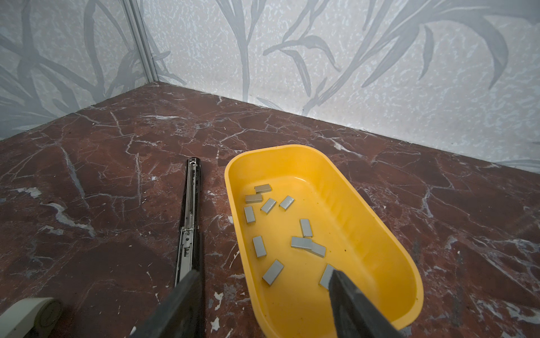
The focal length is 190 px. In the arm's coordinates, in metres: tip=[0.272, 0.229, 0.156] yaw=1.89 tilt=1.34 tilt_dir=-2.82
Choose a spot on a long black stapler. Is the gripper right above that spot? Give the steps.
Long black stapler: at (190, 210)
Going straight down, the gripper lands at: (260, 327)
Offset right in the image ≈ -0.100 m
Offset up in the image ≈ 0.133 m
Image right, in the arm's axes = (cos(yaw), sin(yaw)) = (cos(1.89), sin(1.89)) = (-0.314, 0.949)
Image up, in the arm's axes = (-sin(yaw), cos(yaw)) = (-0.949, -0.314)
Move = offset right × image right + offset up × image up = -0.100 × (-0.314, 0.949) + 0.133 × (-0.949, -0.314) = (-0.095, -0.137) m
Goal = tip + move = (0.272, 0.229) + (-0.095, -0.137) = (0.177, 0.092) m
Length of the move = √((-0.095)² + (-0.137)²) = 0.167 m
Lined up (within 0.02 m)? 0.167 ≥ 0.02, so no
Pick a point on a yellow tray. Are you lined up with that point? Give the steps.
Yellow tray: at (292, 146)
Going straight down, the gripper lands at: (260, 327)
Offset right in the image ≈ 0.052 m
Offset up in the image ≈ 0.231 m
Image right, in the arm's axes = (cos(yaw), sin(yaw)) = (cos(1.89), sin(1.89)) = (-0.314, 0.949)
Image up, in the arm's axes = (-sin(yaw), cos(yaw)) = (-0.949, -0.314)
Move = offset right × image right + offset up × image up = 0.052 × (-0.314, 0.949) + 0.231 × (-0.949, -0.314) = (-0.236, -0.023) m
Goal = tip + move = (0.272, 0.229) + (-0.236, -0.023) = (0.036, 0.206) m
Length of the move = √((-0.236)² + (-0.023)²) = 0.237 m
Lined up (within 0.02 m)? 0.237 ≥ 0.02, so no
